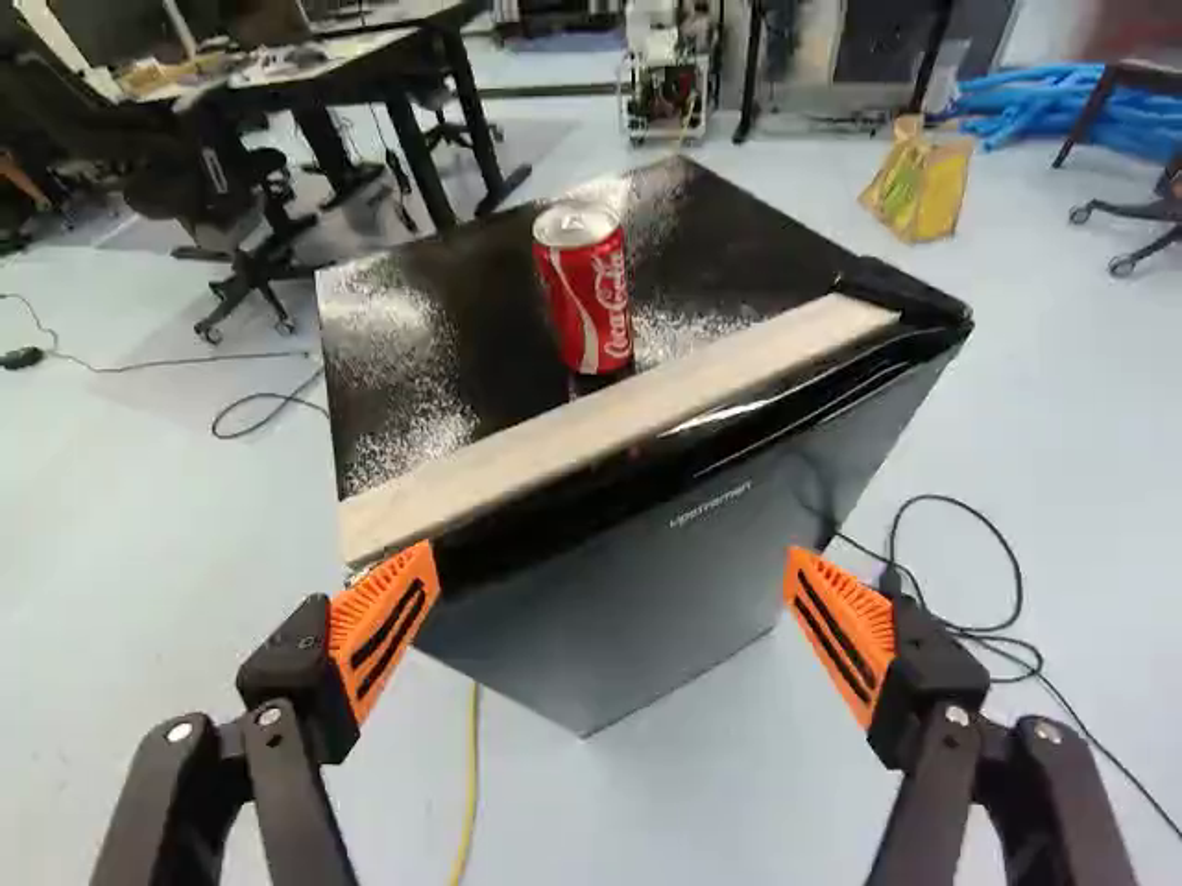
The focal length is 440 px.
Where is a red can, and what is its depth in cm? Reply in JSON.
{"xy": [591, 294], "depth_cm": 28.4}
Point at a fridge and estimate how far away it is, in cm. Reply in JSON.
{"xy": [647, 591], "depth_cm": 41.3}
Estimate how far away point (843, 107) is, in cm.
266.1
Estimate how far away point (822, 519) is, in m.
0.507
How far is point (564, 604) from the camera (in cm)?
35.2
